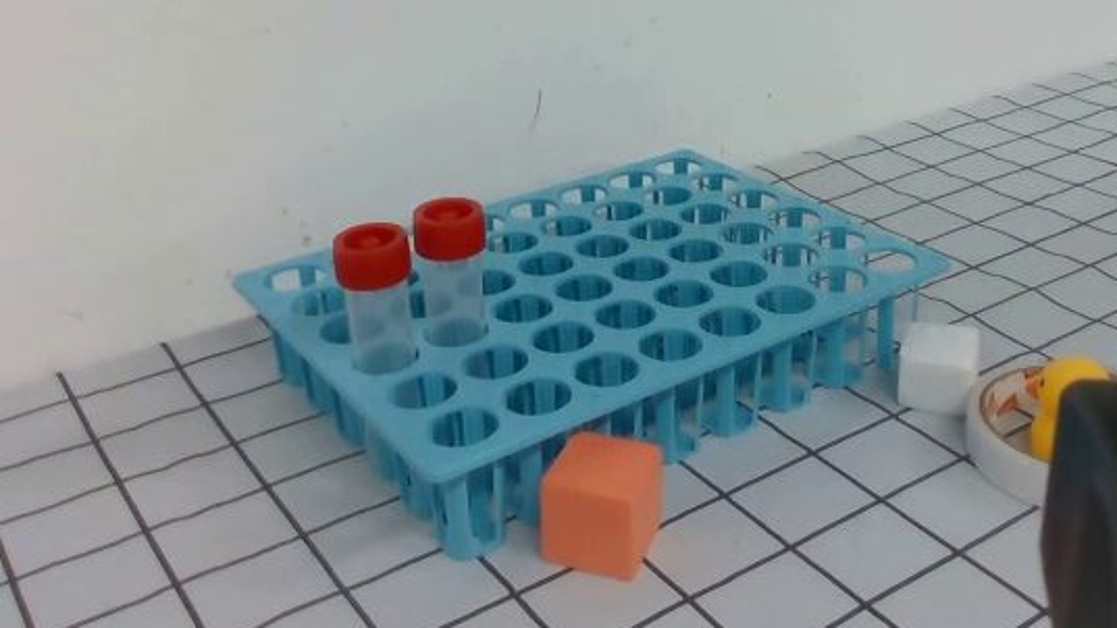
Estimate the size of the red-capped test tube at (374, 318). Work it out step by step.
Real span ≈ 6.0 cm
Edges: (370, 223), (377, 373)
Apparent span = √((377 − 370)² + (373 − 223)²) = 150 px
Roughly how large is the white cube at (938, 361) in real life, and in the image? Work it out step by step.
Real span ≈ 4.2 cm
Edges: (934, 413), (942, 324)
Apparent span = √((942 − 934)² + (413 − 324)²) = 89 px
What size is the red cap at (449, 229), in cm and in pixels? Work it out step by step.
Real span ≈ 2.9 cm
Edges: (414, 229), (485, 229)
Apparent span = 485 − 414 = 71 px
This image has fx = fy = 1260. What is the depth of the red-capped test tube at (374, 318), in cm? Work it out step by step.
Distance = focal length × real span / apparent span = 1260 × 6.0 / 150 = 50.4 cm
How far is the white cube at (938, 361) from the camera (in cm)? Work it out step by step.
Distance = focal length × real span / apparent span = 1260 × 4.2 / 89 = 59.5 cm
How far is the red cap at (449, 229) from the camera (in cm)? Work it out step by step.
Distance = focal length × real span / apparent span = 1260 × 2.9 / 71 = 51.5 cm
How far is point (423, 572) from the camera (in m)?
0.481
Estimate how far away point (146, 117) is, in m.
0.614
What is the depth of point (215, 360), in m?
0.642
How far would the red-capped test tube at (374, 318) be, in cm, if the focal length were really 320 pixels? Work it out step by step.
Distance = focal length × real span / apparent span = 320 × 6.0 / 150 = 12.8 cm
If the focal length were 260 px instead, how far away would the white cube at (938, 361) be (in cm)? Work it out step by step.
Distance = focal length × real span / apparent span = 260 × 4.2 / 89 = 12.3 cm
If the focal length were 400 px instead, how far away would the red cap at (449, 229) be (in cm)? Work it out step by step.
Distance = focal length × real span / apparent span = 400 × 2.9 / 71 = 16.3 cm
